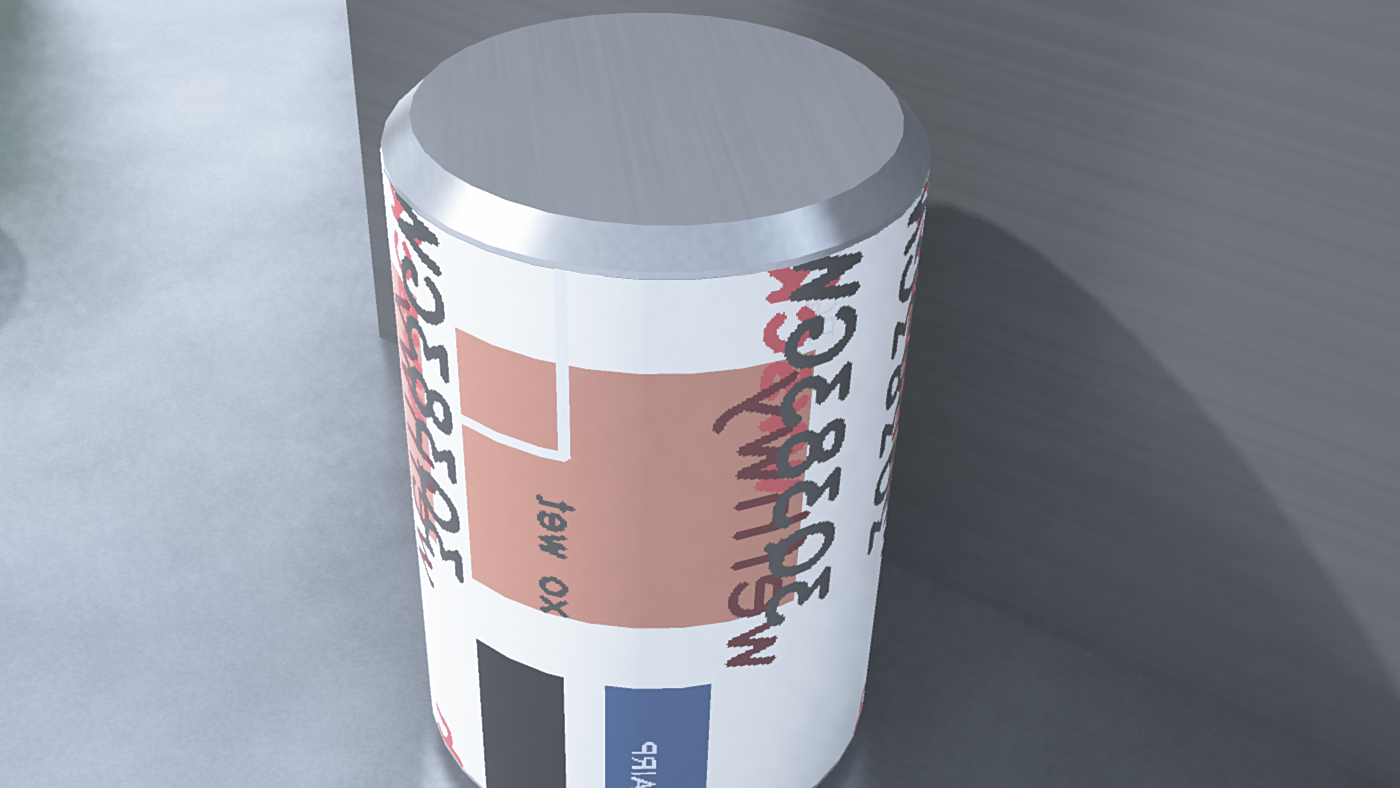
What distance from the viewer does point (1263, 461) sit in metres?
0.249

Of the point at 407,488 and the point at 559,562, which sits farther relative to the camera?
the point at 407,488

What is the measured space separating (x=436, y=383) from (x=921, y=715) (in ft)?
0.367

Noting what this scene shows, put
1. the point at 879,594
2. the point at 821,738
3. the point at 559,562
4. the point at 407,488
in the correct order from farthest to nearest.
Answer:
the point at 407,488 → the point at 879,594 → the point at 821,738 → the point at 559,562

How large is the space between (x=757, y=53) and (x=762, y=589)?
77 mm

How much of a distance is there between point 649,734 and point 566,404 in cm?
5.8

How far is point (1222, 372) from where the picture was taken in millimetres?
246

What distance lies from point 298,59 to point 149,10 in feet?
0.217

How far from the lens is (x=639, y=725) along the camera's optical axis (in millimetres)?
229

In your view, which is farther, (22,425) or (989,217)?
(22,425)

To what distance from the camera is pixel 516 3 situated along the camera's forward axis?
0.294 meters

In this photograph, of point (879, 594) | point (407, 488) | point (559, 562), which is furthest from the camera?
point (407, 488)

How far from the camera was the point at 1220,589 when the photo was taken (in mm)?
265

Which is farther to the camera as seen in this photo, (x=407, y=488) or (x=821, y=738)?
(x=407, y=488)

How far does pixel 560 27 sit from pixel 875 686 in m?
0.125

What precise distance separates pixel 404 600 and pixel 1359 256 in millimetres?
173

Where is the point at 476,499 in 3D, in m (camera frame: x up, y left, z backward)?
(-0.014, 0.030, -0.216)

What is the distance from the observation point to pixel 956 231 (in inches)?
10.32

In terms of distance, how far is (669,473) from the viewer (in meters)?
0.203

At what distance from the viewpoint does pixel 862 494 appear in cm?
22.5

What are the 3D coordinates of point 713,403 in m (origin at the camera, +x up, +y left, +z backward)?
(-0.001, -0.002, -0.198)

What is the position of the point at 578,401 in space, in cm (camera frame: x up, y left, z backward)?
(-0.1, 1.5, -19.8)

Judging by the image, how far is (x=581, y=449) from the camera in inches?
7.96
